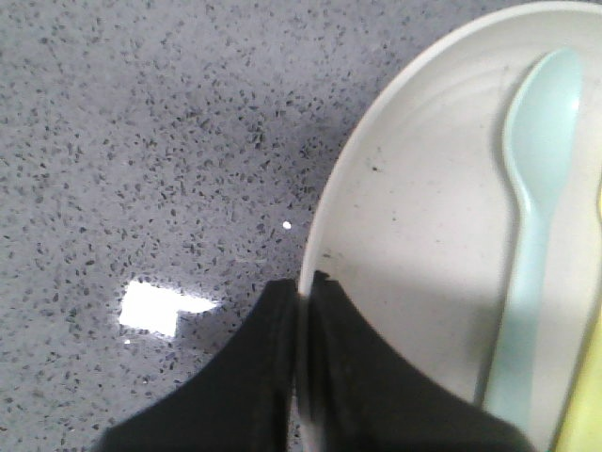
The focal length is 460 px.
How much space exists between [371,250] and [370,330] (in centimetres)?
6.0

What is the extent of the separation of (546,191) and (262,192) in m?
0.107

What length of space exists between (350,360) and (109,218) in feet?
0.451

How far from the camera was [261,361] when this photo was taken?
7.9 cm

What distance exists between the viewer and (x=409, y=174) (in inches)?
6.11

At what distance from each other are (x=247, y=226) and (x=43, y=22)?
0.392 ft

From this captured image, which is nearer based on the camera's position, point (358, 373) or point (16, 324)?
point (358, 373)

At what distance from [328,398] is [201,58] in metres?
0.153

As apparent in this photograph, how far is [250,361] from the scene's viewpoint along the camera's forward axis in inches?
3.11

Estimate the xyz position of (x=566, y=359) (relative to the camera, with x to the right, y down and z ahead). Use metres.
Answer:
(0.100, 0.058, 0.176)

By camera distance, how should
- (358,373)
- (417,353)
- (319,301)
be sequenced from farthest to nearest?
(417,353), (319,301), (358,373)

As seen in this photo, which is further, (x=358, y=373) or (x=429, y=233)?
(x=429, y=233)

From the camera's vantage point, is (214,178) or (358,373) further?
(214,178)

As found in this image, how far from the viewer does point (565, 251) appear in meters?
0.175

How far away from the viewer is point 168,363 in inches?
7.11

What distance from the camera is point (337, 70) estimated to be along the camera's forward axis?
192 mm

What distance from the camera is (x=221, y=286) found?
18.4 centimetres

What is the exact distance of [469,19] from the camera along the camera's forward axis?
194mm

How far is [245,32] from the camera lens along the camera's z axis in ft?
0.633

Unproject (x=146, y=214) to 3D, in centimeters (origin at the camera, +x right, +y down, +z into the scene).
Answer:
(-6.2, 0.4, 18.6)

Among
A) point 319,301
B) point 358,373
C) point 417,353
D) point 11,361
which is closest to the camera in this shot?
point 358,373

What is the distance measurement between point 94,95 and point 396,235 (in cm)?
13.4

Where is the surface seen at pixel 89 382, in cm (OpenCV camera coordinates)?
(-8.2, 6.9, 17.9)
